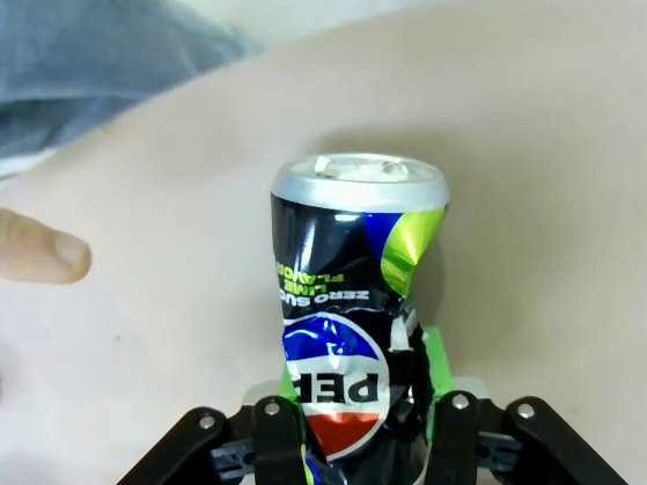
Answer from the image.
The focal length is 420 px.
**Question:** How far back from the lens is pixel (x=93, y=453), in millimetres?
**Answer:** 225 millimetres.

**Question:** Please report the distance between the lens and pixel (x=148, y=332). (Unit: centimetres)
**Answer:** 18.7 centimetres.

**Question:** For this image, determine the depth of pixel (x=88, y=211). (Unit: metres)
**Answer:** 0.175 metres.

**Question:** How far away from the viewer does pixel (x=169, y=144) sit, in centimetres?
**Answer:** 16.0 centimetres.

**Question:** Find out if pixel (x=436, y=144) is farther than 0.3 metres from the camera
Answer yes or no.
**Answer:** No.

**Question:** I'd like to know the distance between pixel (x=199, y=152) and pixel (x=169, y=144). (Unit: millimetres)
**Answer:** 14 millimetres.

